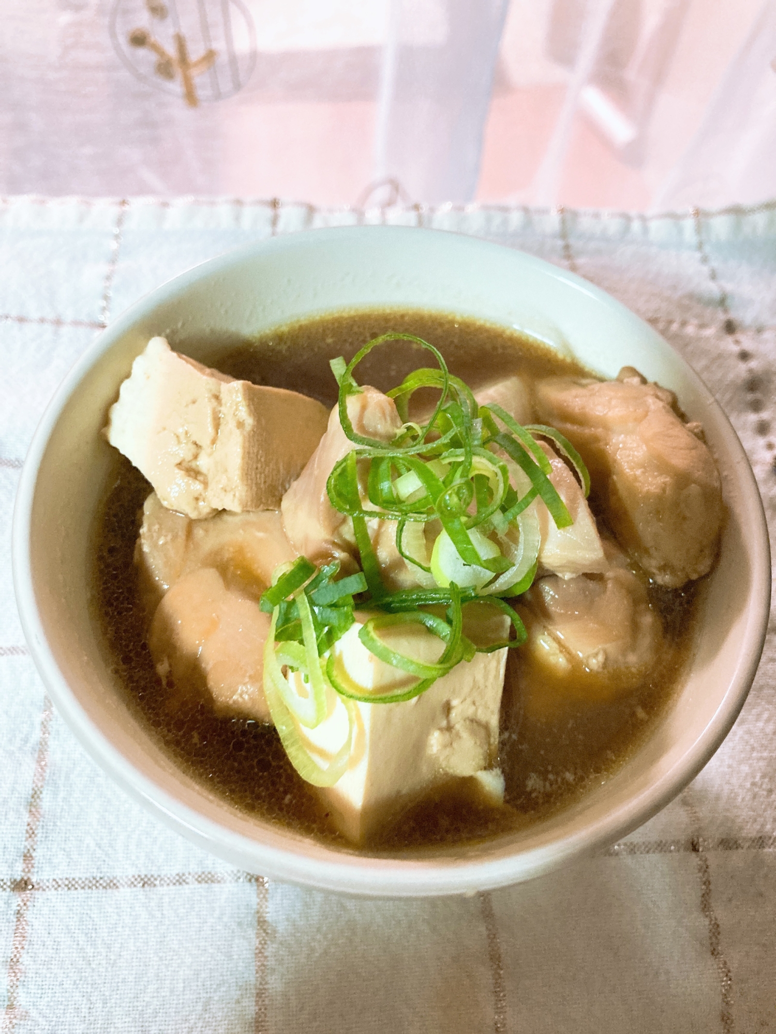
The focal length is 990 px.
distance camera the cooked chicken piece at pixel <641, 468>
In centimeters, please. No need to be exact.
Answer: 18
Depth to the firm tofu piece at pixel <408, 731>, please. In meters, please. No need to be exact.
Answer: 0.15
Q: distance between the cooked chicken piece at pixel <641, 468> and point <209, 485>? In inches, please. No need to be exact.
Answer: 3
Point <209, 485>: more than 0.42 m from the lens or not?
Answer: No
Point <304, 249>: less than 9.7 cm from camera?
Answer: No
